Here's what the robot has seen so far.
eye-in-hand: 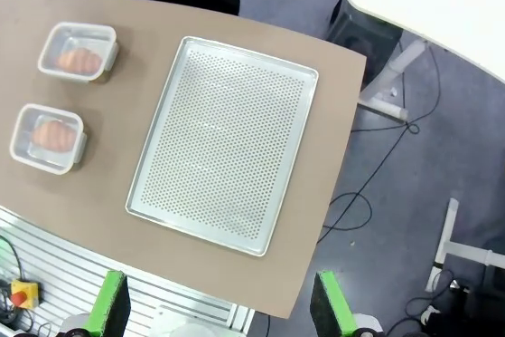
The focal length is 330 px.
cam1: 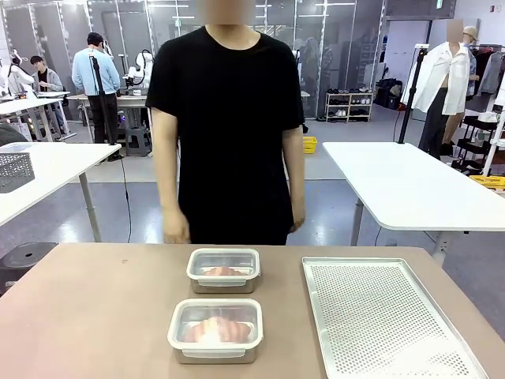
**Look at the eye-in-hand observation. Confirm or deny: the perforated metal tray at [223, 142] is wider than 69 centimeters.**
No

